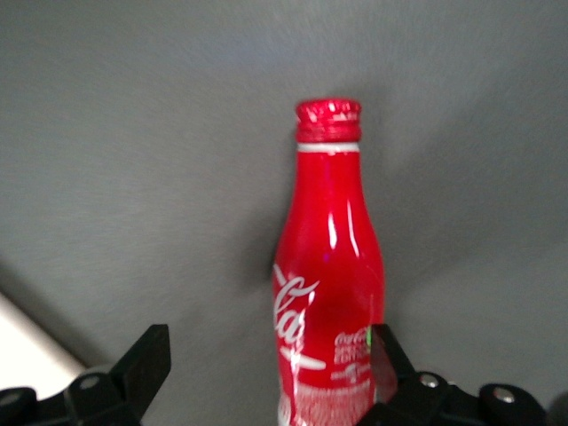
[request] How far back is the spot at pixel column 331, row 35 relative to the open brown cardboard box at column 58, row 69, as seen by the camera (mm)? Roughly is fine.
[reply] I can't answer that: there isn't an open brown cardboard box in the photo.
[request] Find a bottle and give the pixel.
[reply] column 331, row 266
[request] Can you tell how far the spot at pixel column 331, row 124 is from the camera (mm)? Roughly is fine.
[reply] 136 mm
